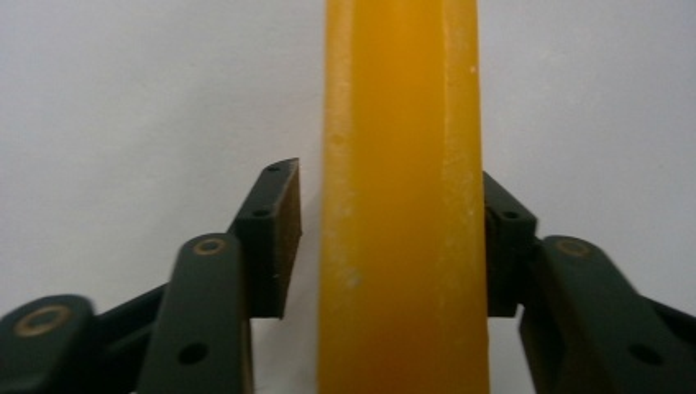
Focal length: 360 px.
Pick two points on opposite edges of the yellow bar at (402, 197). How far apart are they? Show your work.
True size ≈ 3.3 cm
Opposite edges: (324, 197), (481, 197)
Size in pixels = 481 - 324 = 157 px
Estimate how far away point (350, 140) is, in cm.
7.7
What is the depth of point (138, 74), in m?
0.137
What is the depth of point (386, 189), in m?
0.073
